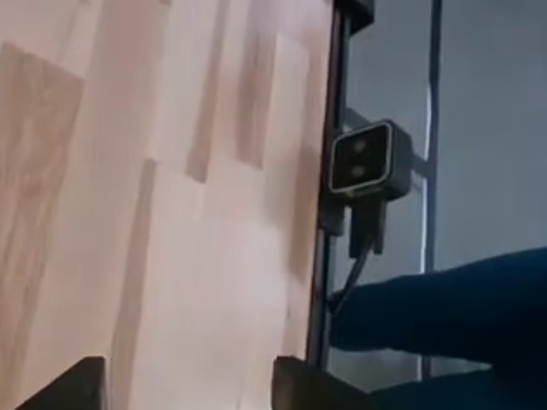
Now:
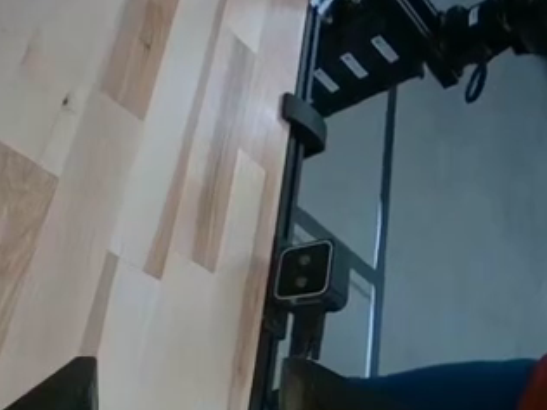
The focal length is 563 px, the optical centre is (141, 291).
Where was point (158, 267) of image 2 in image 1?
[201, 170]
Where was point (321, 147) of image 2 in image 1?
[369, 20]
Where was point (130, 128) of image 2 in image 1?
[156, 16]
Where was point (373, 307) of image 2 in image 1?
[426, 198]
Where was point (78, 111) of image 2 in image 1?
[97, 2]
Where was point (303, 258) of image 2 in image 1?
[358, 145]
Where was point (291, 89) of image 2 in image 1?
out of view
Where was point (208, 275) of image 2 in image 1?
[255, 173]
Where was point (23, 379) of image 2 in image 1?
[70, 301]
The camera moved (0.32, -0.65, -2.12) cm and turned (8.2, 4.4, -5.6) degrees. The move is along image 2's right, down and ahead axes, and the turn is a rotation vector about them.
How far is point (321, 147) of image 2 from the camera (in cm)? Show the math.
Match in image 1: (369, 20)
Lens distortion: small
With the camera's turn undone = (369, 20) rotated by (-8.2, -4.4, 5.6) degrees = (329, 138)
Parallax in y = 138 - 147 = -9 px, too small to triangulate
Depth ≈ 55.6 cm
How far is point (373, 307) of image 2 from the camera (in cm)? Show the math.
Match in image 1: (426, 198)
Lens distortion: small
With the camera's turn undone = (426, 198) rotated by (-8.2, -4.4, 5.6) degrees = (375, 306)
Parallax in x = 375 - 373 = 2 px, too small to triangulate
Depth ≈ 221.5 cm
